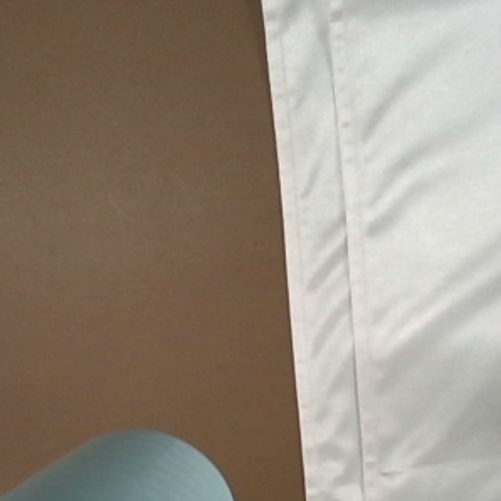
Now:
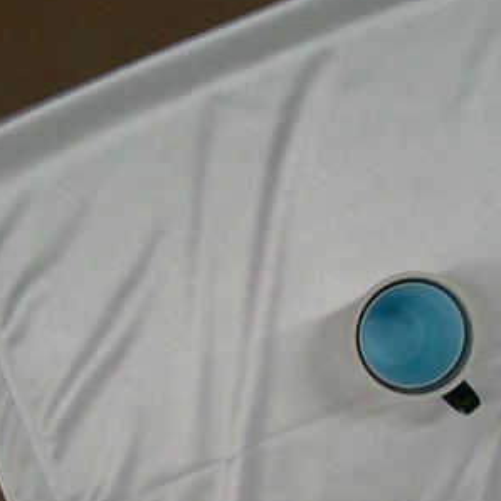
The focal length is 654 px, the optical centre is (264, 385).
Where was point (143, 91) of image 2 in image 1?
out of view
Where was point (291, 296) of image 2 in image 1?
out of view
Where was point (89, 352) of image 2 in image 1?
[469, 269]
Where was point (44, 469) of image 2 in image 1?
[361, 398]
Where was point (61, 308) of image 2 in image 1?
[452, 202]
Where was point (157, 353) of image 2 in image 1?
out of view
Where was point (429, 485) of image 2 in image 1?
out of view
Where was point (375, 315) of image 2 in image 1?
out of view
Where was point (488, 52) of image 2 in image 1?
out of view
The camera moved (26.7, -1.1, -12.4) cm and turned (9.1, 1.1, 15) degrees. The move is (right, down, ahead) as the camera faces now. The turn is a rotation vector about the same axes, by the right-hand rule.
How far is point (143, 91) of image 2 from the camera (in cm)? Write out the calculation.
Same point in image 1: out of view, so can't triangulate
Estimated depth ≈ 55.2 cm
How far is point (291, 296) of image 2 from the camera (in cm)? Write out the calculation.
Same point in image 1: out of view, so can't triangulate
Estimated depth ≈ 56.2 cm
